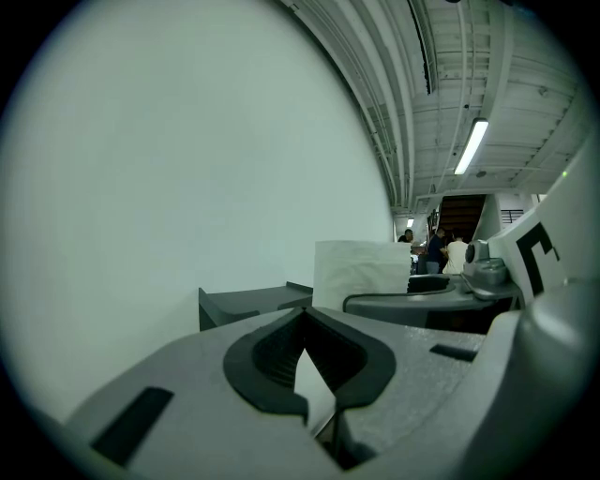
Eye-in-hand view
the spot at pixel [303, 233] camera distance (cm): 33.9
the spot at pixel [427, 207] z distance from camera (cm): 338.0
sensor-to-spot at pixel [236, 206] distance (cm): 20.5
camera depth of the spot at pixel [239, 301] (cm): 15.2
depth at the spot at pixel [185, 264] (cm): 14.7
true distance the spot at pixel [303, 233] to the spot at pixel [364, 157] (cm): 104.0
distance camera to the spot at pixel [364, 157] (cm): 98.9
